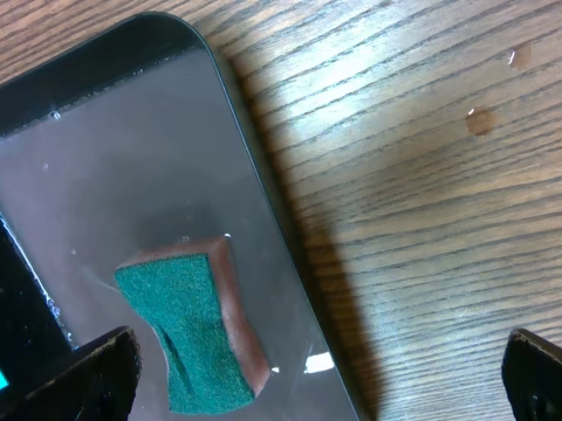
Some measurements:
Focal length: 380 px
[request] Estimate how much forward motion is left before the fingertips come level with the coarse green sponge. (in cm)
[reply] 8.6 centimetres in the pointing direction.
[request] Relative to where the hand is now, is the coarse green sponge left or right?
[reply] Left for the coarse green sponge.
